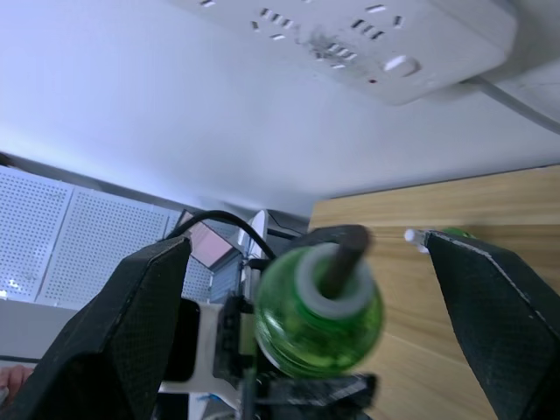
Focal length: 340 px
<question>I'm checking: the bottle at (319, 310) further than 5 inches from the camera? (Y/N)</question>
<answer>N</answer>
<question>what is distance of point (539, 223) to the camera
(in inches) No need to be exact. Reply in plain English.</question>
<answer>The estimated depth of point (539, 223) from the camera is 11 inches.</answer>
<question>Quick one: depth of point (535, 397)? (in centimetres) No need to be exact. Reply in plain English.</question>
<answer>Looking through the camera, point (535, 397) is about 6 centimetres away.</answer>
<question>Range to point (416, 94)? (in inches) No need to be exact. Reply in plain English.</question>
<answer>Point (416, 94) lies at roughly 8 inches from the camera.</answer>
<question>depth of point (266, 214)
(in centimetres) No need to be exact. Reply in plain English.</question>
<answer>From the lens, point (266, 214) is about 96 centimetres away.</answer>
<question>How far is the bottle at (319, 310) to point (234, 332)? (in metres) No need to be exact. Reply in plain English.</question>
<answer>A straight line from the bottle at (319, 310) to point (234, 332) would be 0.11 metres long.</answer>
